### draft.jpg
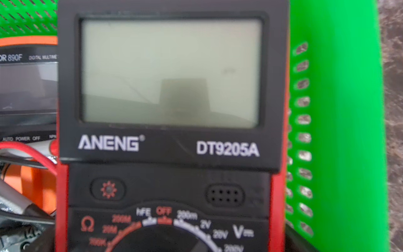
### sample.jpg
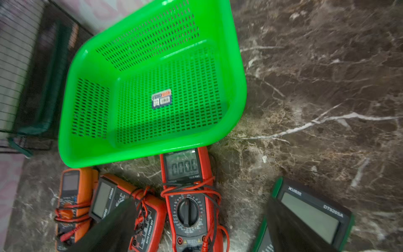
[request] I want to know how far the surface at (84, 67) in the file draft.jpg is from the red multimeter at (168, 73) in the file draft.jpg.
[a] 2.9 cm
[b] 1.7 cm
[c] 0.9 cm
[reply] a
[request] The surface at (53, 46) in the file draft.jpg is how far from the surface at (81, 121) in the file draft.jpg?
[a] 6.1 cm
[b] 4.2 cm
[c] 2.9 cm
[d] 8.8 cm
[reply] d
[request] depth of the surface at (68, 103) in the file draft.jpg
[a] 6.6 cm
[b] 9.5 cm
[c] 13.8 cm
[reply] a
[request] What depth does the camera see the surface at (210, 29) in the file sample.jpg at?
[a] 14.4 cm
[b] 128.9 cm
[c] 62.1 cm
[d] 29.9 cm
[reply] d
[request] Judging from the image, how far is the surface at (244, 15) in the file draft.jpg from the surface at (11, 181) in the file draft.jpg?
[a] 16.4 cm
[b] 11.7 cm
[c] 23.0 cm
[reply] a
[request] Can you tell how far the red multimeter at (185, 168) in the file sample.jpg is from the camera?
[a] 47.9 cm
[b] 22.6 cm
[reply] b
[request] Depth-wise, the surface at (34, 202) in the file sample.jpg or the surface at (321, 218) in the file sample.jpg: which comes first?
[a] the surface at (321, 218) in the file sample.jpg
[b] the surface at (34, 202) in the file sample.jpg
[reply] a
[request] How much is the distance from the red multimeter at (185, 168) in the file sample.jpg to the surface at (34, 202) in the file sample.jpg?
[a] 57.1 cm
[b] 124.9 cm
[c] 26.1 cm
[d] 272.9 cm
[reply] a
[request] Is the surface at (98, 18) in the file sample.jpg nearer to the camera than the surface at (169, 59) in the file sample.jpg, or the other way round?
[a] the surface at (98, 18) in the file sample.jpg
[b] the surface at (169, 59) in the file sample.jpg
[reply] b
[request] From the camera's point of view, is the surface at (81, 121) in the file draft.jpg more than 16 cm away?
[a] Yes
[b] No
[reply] b
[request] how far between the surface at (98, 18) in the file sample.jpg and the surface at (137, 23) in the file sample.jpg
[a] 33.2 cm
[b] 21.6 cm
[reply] b
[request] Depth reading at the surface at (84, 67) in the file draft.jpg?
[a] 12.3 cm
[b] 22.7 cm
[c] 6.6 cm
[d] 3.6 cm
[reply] c
